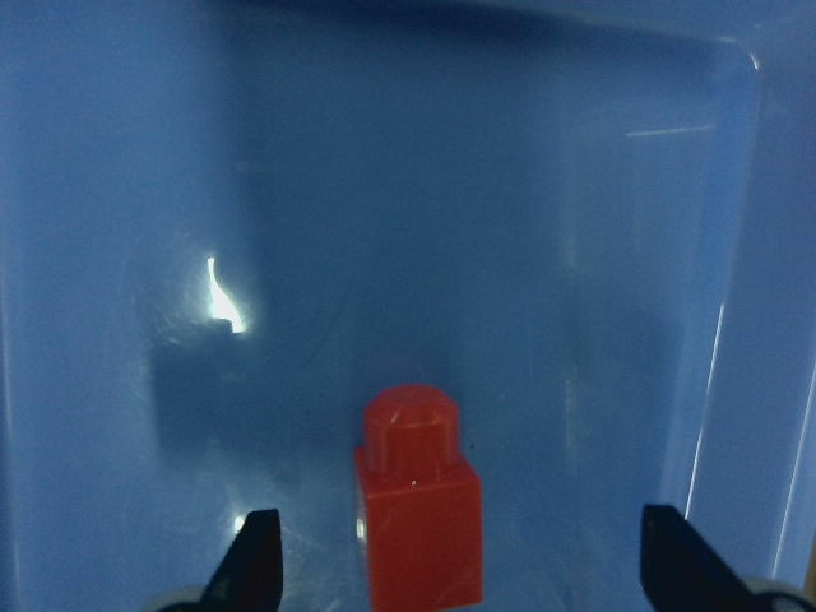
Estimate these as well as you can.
On the wrist cam picture, the red block located at [421, 515] is away from where the fingers aim, vertically, by 0.4 cm up.
The side-to-side move that centers the gripper on the red block located at [421, 515] is 1.0 cm to the left.
